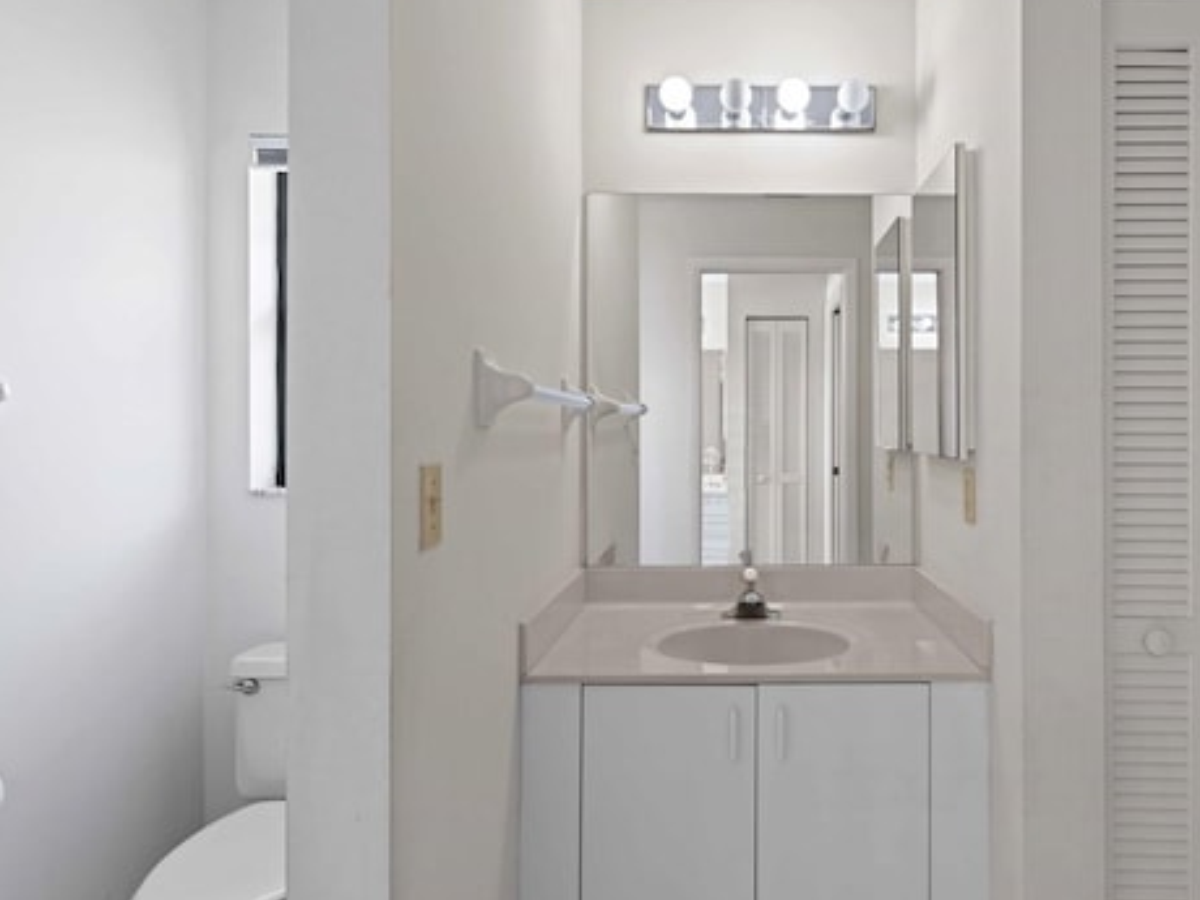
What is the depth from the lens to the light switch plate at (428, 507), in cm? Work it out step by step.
Edge pixels: (430, 463), (430, 550)
Real span across the line of sight ≈ 12.1 cm
Apparent span = 550 − 463 = 87 px
Focal length ≈ 990 px
Distance from the camera = focal length × real span / apparent span = 990 × 12.1 / 87 = 137.7 cm
